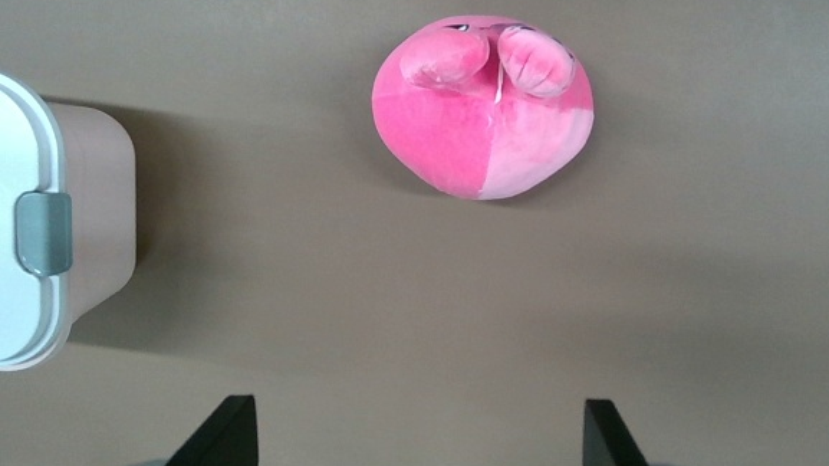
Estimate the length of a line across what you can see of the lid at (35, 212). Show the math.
Physical size ~ 21.2 cm
Endpoints: (35, 95), (35, 363)
Size in the image = 363 - 95 = 268 px
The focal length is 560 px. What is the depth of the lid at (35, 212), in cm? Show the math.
Depth = focal length * physical size / size in the image = 560 * 21.2 / 268 = 44.3 cm
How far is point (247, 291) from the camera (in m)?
0.593
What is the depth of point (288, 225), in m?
0.577
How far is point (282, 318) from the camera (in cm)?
59.7
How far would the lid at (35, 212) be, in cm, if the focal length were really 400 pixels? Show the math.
Depth = focal length * physical size / size in the image = 400 * 21.2 / 268 = 31.6 cm
